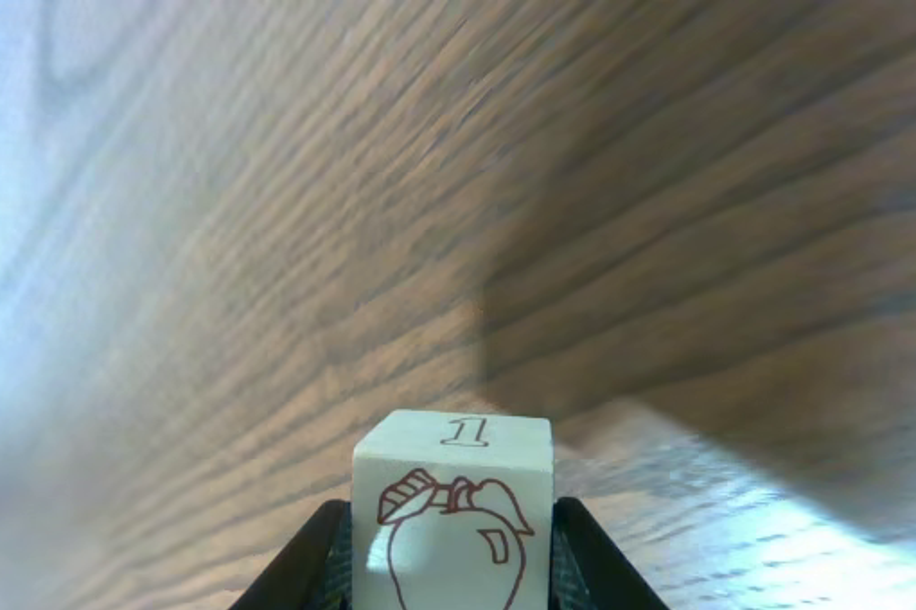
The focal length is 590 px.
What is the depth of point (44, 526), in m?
0.349
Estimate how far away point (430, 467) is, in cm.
8.4
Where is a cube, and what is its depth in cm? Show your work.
Position in the image: (449, 467)
Edges: (352, 527), (550, 527)
Apparent size = 550 - 352 = 198 px
True size ≈ 2.9 cm
Distance from the camera = focal length · true size / apparent size = 590 · 2.9 / 198 = 8.6 cm
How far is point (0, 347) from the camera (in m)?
0.344
